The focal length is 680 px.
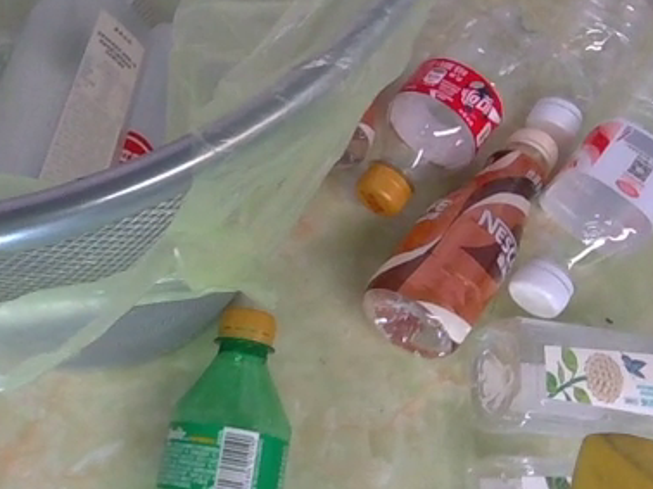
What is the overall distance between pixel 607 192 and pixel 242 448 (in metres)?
0.245

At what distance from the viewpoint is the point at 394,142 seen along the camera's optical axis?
0.406 m

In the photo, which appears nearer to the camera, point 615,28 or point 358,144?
point 358,144

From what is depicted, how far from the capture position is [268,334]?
355 mm

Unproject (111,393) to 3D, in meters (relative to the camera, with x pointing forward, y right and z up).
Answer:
(0.369, -0.119, -0.082)

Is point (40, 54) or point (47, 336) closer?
point (47, 336)

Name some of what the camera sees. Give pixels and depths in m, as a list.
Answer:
- bin [78,199]: 0.111 m

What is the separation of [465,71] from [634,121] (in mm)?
106

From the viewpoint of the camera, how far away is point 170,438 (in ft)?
1.073

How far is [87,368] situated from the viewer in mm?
361

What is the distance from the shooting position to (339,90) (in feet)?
0.435

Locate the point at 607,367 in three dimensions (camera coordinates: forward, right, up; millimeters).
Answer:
(357, 140, -61)

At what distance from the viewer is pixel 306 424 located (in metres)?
0.383

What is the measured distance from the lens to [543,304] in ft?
1.279

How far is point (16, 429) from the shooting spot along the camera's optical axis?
0.355m

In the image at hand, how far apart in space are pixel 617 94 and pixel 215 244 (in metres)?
0.427

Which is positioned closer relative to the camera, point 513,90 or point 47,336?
point 47,336

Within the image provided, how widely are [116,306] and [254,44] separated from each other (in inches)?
2.44
